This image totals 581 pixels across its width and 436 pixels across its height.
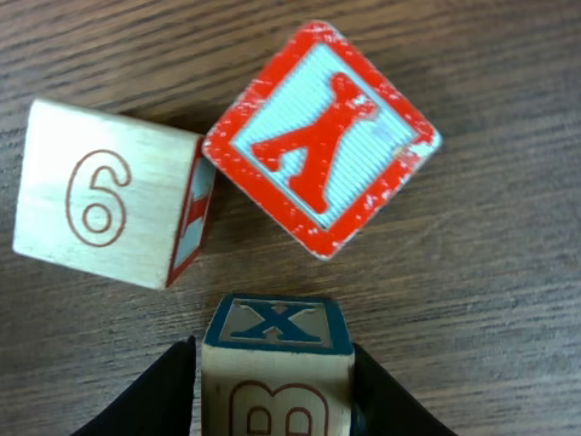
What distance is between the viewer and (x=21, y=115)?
0.096 m

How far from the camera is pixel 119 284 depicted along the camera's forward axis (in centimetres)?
10.3

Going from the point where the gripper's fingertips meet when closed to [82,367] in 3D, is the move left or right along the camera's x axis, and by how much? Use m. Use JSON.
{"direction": "left", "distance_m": 0.052}

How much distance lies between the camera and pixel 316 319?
0.297ft

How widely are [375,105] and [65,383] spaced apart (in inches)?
4.33

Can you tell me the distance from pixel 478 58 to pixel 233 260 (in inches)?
3.02

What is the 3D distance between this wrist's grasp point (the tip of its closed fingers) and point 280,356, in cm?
2.1

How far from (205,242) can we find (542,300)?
0.288 feet

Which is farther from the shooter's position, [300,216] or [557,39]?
[557,39]

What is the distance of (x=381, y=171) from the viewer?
0.224 feet

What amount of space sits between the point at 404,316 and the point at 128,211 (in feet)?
0.241

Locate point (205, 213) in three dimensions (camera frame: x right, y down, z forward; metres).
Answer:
(-0.021, -0.001, 0.094)

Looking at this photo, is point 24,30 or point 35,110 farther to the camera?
point 24,30

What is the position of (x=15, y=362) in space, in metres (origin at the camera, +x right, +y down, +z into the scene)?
(-0.078, 0.041, 0.106)

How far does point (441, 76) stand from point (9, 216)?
11.5 centimetres

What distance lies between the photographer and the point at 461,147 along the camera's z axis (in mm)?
97

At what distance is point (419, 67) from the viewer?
9.4cm

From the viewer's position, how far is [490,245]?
0.101 m

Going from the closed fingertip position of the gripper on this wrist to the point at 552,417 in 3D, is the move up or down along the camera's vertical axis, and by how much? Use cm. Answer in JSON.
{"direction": "down", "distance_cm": 1.9}

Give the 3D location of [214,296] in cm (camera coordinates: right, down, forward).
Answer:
(-2.0, 2.1, 10.3)

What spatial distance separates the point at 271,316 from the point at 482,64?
77 mm

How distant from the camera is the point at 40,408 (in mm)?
109

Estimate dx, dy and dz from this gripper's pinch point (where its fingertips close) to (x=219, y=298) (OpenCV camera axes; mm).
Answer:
(-13, -13, 9)

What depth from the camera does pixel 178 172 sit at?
0.068m

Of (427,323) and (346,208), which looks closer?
(346,208)
